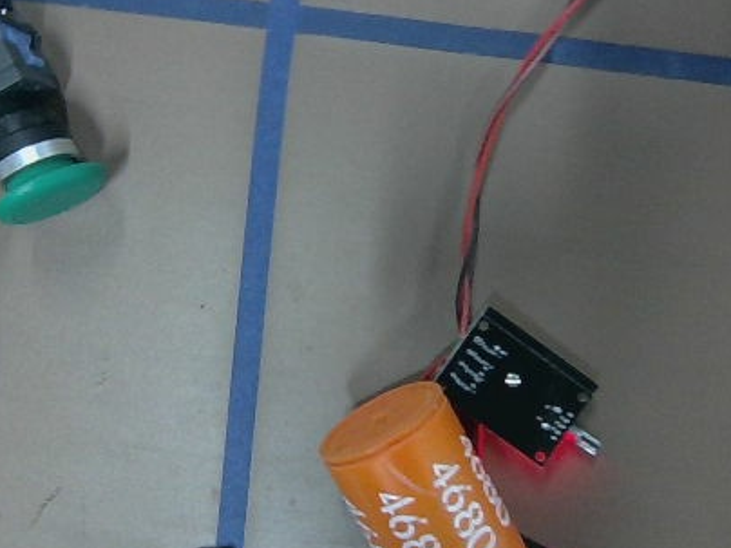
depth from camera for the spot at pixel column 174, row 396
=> The spot at pixel column 174, row 396 lies at roughly 315 millimeters from the camera.
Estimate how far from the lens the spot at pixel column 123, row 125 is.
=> From the lens, the spot at pixel column 123, row 125 is about 307 millimeters away.
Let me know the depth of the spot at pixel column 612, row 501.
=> Along the camera's viewing axis, the spot at pixel column 612, row 501 is 307 millimeters out.
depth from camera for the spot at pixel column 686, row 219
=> Along the camera's viewing axis, the spot at pixel column 686, row 219 is 296 millimeters out.
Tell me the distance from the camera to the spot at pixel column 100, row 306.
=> The camera sees the spot at pixel column 100, row 306 at a depth of 314 millimeters.
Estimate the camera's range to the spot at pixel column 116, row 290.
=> The camera depth at the spot at pixel column 116, row 290 is 313 millimeters.
